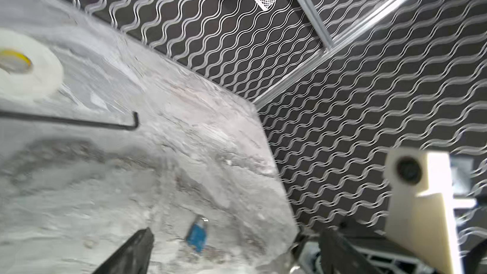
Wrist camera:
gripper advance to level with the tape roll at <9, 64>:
10in
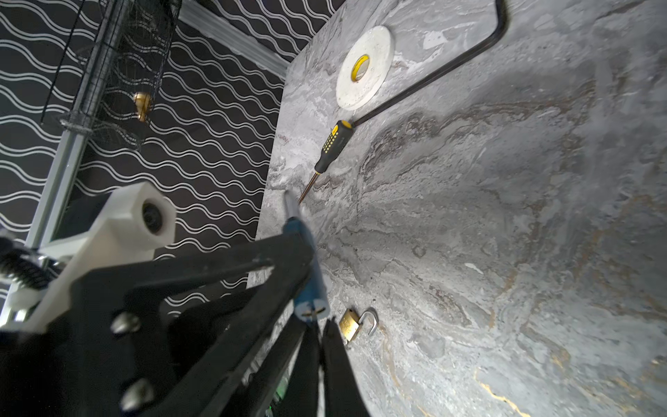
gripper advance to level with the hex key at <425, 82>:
9in
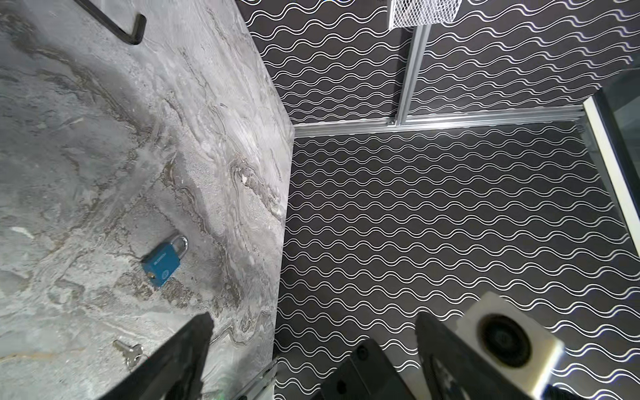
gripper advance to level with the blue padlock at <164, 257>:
6in
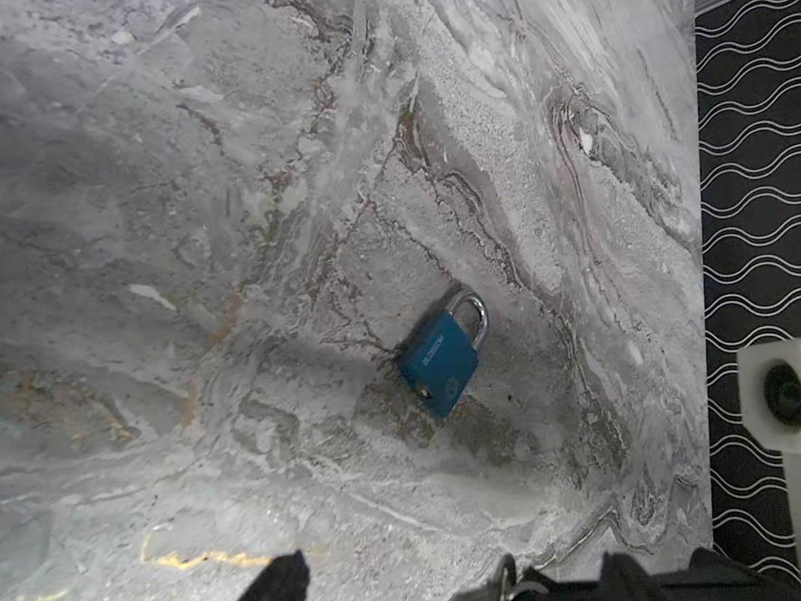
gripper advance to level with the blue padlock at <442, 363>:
5in
